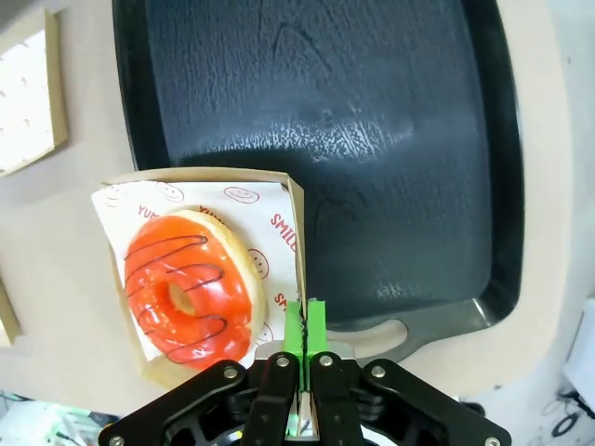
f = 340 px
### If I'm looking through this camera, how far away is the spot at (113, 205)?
About 16.5 cm from the camera.

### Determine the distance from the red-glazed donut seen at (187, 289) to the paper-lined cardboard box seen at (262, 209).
My estimate is 5.3 cm.

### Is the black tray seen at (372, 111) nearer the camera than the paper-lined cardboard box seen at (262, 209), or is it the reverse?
Closer: the paper-lined cardboard box

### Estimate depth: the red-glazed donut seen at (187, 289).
Its depth is about 15.4 cm.

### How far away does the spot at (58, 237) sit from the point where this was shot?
Approximately 27.9 cm.

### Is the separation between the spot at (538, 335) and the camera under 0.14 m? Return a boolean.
False

